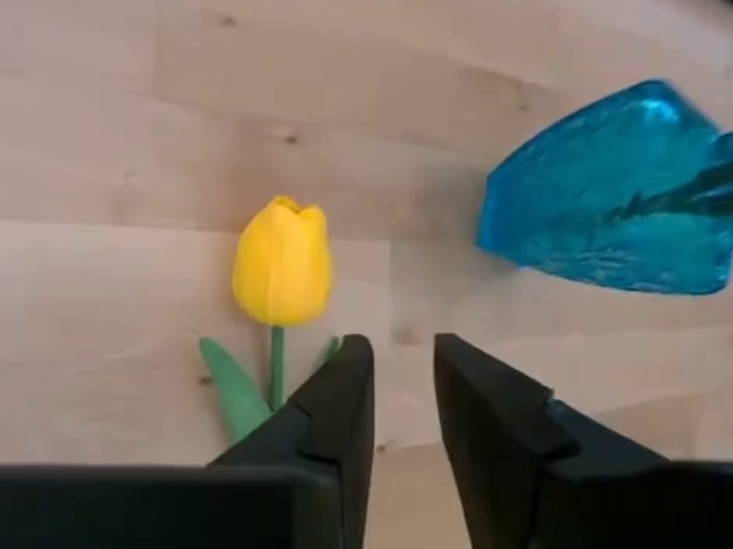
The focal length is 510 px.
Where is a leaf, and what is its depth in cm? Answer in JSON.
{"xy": [247, 414], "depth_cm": 19.8}
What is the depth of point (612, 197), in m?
0.184
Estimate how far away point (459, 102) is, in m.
0.255
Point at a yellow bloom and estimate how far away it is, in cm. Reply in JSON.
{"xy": [281, 275], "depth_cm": 18.1}
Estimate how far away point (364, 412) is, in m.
0.082
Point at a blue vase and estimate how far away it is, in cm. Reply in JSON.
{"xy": [579, 222], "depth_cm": 19.6}
